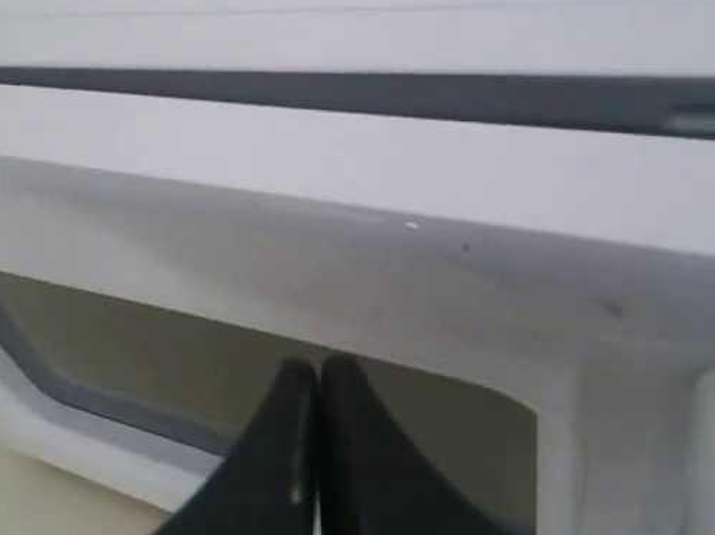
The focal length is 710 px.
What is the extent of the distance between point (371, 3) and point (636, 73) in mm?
72

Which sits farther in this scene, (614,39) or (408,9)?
(408,9)

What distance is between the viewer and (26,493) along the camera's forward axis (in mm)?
395

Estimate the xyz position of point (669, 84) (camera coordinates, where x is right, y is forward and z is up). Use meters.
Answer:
(0.060, 0.140, 0.036)

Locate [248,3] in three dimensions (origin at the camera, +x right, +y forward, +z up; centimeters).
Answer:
(-3.1, 19.7, 7.5)

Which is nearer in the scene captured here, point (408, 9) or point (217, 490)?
point (217, 490)

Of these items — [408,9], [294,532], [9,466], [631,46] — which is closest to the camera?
[294,532]

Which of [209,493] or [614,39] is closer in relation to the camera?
[209,493]

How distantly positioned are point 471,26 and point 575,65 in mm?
30

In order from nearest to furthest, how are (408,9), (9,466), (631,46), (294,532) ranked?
1. (294,532)
2. (631,46)
3. (408,9)
4. (9,466)

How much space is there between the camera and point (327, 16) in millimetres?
183

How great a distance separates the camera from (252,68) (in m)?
0.172

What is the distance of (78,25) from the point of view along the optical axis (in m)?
0.210

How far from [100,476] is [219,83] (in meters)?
0.235

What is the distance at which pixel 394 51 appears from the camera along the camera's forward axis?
16.5 cm

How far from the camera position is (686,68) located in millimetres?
140

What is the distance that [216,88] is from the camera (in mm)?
175

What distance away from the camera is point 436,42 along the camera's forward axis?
0.539 feet

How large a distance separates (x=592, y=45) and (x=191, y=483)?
244 mm

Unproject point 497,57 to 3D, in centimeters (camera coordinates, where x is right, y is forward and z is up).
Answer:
(3.0, 15.5, 4.6)

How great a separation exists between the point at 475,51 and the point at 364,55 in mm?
26

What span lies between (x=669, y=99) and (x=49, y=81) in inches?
6.07

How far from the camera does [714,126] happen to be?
0.141m
